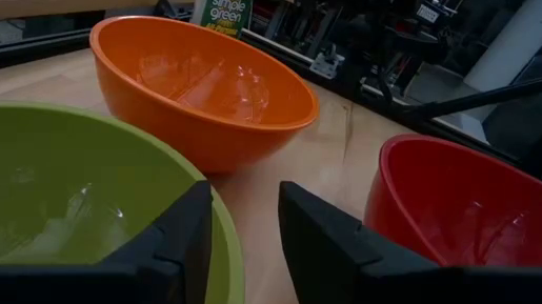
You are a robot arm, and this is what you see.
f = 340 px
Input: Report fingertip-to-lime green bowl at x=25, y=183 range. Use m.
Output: ~0.166 metres
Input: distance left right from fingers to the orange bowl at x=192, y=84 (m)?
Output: left: 0.047 metres
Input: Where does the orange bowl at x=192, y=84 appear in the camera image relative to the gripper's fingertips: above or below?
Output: above
